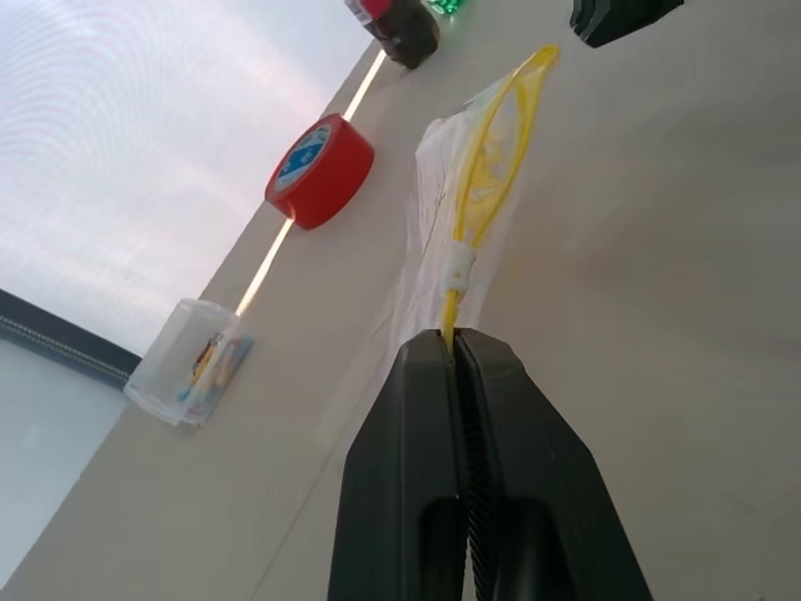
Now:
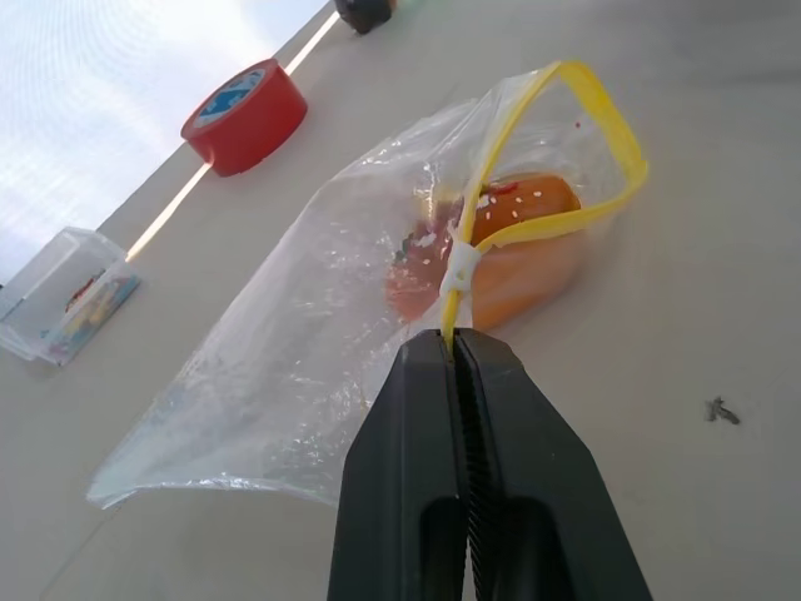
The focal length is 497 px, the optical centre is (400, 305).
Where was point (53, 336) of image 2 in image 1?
[188, 399]
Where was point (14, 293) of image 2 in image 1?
[151, 364]
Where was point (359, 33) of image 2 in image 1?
[409, 68]
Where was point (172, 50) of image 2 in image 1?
[242, 118]
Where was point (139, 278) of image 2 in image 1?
[251, 339]
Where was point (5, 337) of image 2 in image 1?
[151, 406]
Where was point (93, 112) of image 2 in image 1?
[185, 187]
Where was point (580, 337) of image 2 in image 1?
[684, 360]
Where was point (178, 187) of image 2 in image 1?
[268, 244]
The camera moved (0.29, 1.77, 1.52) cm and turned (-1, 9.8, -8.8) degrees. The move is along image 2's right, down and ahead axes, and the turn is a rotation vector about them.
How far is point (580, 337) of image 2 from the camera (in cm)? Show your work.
Same point in image 1: (684, 360)
Lens distortion: small
Corrected for the turn = (684, 360) rotated by (1, -9.8, 8.8) degrees = (570, 381)
Disparity in y = 381 - 337 = 44 px
Pixels from centre = 381 - 305 = 76 px
Depth = (focal length * move down - pixels from centre * move ahead) / disparity = (497 * 1.77 - 76 * 1.52) / 44 = (879.69 - 115.52) / 44 = 764.17 / 44 = 17.4 cm
